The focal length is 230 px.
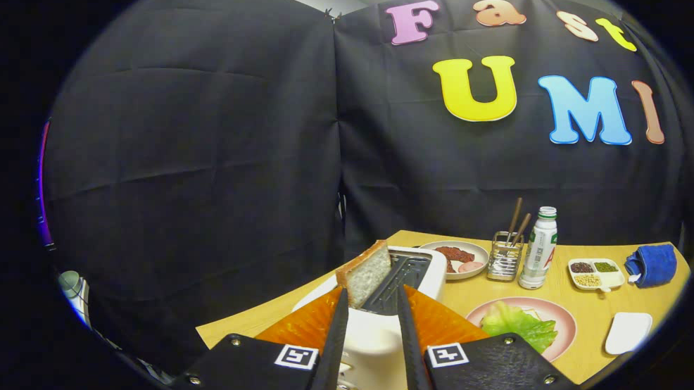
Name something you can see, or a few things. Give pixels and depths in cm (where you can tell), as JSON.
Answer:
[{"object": "brown crust", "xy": [363, 258]}, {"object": "light wooden table", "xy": [629, 302]}, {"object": "rolled blue cloth", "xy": [652, 265]}, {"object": "white plastic toaster", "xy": [376, 340]}, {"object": "crinkled light-green leafy greens", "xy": [519, 324], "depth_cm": 19.8}, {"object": "round pink-rimmed plate", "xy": [566, 329]}]

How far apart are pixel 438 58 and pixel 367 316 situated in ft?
3.162

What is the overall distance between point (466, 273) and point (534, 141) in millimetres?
563

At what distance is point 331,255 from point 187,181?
67.0cm

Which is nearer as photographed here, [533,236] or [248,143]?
[533,236]

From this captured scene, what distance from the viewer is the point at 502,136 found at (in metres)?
0.613

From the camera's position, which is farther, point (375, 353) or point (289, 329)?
point (375, 353)

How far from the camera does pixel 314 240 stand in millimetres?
889

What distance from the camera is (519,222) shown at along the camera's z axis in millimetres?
612

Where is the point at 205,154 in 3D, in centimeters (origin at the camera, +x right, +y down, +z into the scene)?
(-43.7, -13.6, 58.0)

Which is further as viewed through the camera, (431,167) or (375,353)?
(431,167)

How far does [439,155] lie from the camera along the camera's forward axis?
0.752 meters

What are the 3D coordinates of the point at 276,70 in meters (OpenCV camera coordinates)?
(-0.287, -0.536, 0.704)

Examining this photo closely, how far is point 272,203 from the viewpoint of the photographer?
757mm

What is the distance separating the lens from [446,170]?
745 mm

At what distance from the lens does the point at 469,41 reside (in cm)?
59.1

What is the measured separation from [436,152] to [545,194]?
44.6cm

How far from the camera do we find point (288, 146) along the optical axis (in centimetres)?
79.1
